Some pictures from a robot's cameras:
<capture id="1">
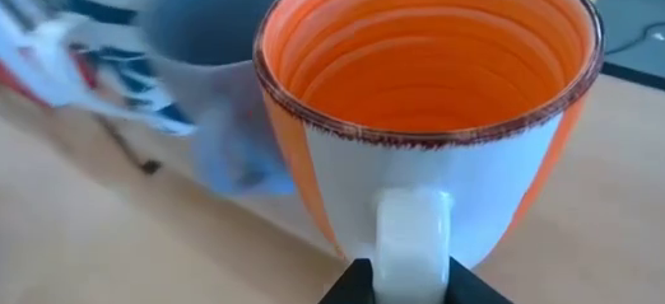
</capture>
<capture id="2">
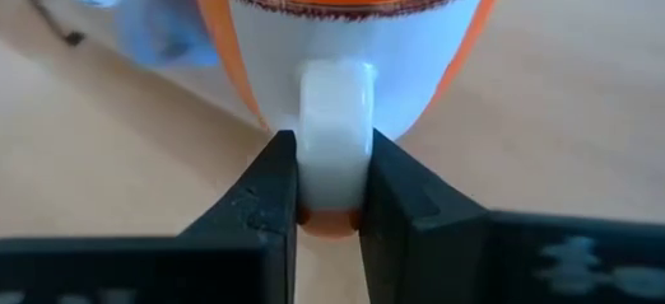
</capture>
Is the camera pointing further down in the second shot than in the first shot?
yes

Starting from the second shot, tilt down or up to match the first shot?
up

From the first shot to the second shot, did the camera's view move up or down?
down

